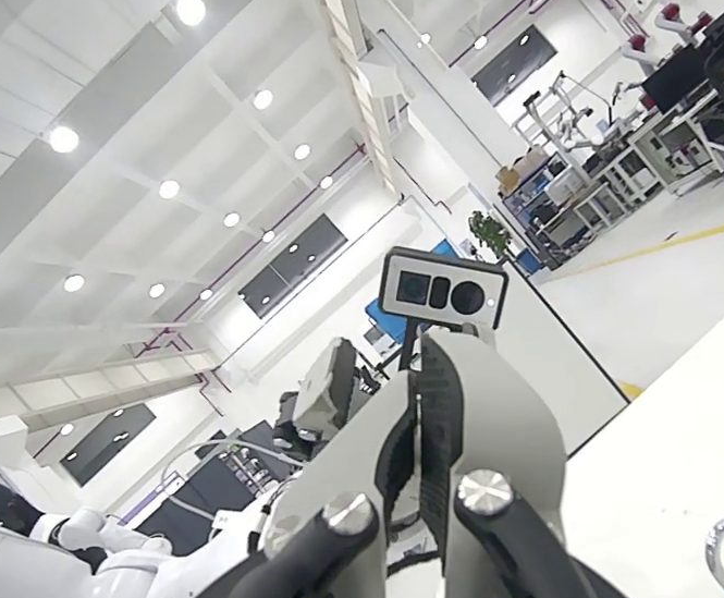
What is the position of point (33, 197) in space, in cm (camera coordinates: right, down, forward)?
(-236.9, -74.5, 393.9)

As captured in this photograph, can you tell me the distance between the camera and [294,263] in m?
6.273

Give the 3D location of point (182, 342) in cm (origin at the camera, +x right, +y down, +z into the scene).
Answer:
(-209.4, 49.0, 628.7)

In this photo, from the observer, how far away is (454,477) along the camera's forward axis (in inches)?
3.60

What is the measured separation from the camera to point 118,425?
588.8 cm

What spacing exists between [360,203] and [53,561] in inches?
236.66

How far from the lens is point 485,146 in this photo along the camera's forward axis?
5.007 metres

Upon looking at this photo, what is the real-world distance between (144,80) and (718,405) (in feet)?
13.927

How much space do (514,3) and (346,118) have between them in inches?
93.49

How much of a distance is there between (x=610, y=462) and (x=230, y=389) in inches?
227.82

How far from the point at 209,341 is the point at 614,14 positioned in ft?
19.592

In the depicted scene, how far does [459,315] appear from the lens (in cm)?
27.3

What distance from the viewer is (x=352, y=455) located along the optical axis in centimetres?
9.8

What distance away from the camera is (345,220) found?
247.71 inches

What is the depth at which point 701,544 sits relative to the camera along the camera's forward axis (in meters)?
0.321

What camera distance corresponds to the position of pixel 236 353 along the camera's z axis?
19.836ft

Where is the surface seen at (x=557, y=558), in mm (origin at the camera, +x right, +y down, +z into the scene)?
(29, 37, 70)
